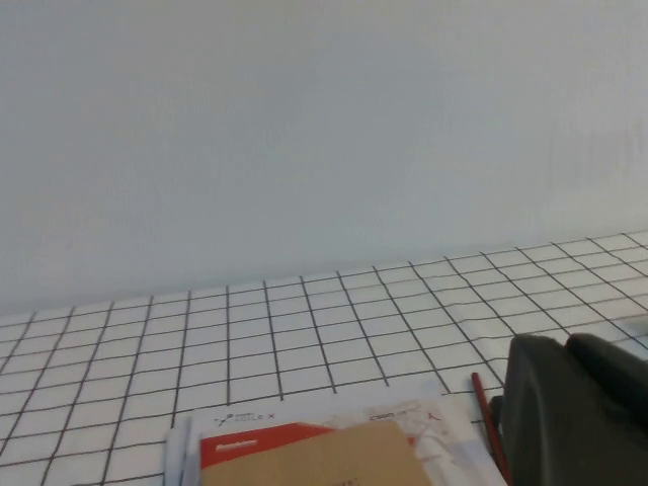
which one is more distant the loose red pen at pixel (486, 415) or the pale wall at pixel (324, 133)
The pale wall
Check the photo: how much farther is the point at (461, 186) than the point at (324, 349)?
6.0in
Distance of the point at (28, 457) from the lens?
19.9in
